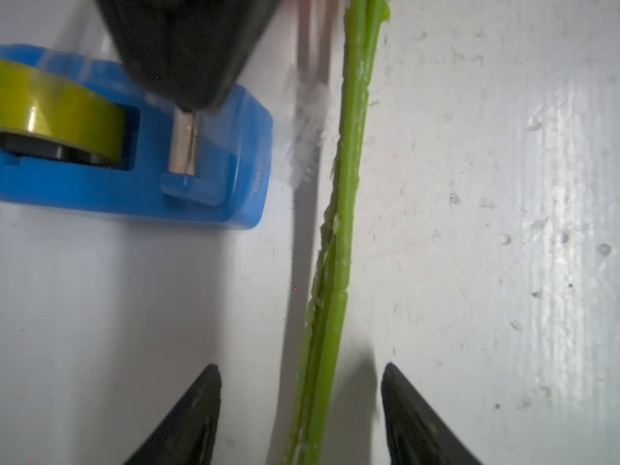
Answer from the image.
Q: how far are the fingertips from the yellowish tape roll? Answer in a sentence. Distance is 0.123 meters.
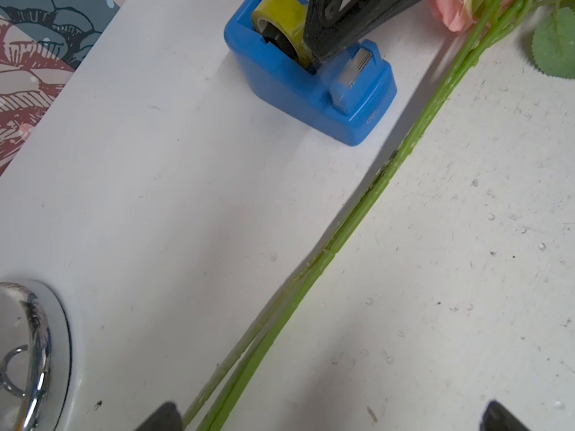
Q: how far are the fingertips from the yellowish tape roll? Answer in a sentence. Distance is 0.205 meters.
